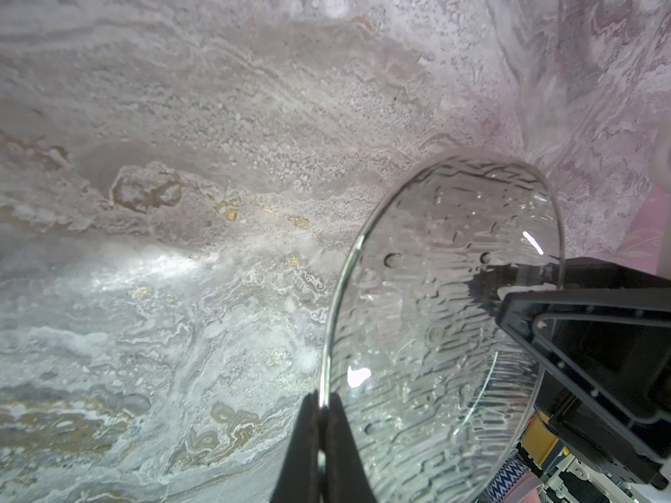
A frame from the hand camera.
please estimate depth for point (655, 131)
Report lengths in cm. Tell me briefly.

About 35.2 cm from the camera.

Please give distance of point (382, 34) from point (167, 145). Report lengths in cm. Answer in a sentence.

That's roughly 9.6 cm.

Please report the distance between the lens and point (529, 389). Report lengths in cm. Tell me briefly.

About 16.2 cm from the camera.

What's the distance to point (549, 345) from the camera position? Report lengths in cm. Tell me briefly.

Around 13.0 cm.

What's the depth to point (267, 412)? Report lengths in cm. Answer in a sentence.

Its depth is about 18.4 cm.

